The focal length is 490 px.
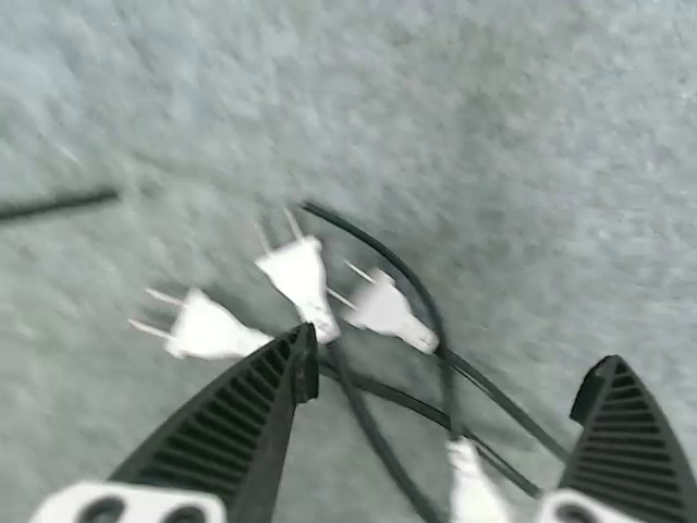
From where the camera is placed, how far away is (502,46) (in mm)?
213

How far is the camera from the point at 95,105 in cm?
17.6

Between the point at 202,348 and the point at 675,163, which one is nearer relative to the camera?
the point at 202,348

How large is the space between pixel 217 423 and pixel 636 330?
8.78 inches

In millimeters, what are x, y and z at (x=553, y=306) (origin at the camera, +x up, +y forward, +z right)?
(-23, 229, 97)

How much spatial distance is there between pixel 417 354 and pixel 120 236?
0.128m

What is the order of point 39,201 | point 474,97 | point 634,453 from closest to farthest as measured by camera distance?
point 634,453
point 39,201
point 474,97

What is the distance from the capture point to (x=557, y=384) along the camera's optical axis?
232 mm

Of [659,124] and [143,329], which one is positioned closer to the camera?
[143,329]

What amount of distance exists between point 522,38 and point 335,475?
0.203 metres

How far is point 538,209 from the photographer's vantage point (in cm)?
22.3

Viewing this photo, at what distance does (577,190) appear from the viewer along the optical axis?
227 millimetres

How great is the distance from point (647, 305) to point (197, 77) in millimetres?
228

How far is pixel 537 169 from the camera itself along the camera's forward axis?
221mm

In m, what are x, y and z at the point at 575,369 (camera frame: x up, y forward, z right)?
(-0.054, 0.235, 0.110)

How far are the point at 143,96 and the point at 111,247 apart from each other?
0.184ft

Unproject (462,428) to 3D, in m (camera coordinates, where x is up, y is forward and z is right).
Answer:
(-0.077, 0.221, 0.053)

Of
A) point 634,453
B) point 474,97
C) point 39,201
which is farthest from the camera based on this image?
point 474,97

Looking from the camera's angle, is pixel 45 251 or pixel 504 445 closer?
pixel 45 251

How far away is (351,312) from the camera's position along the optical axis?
0.667 feet

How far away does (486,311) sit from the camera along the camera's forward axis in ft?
0.723

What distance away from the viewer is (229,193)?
18.9cm

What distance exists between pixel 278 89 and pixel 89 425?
0.144m
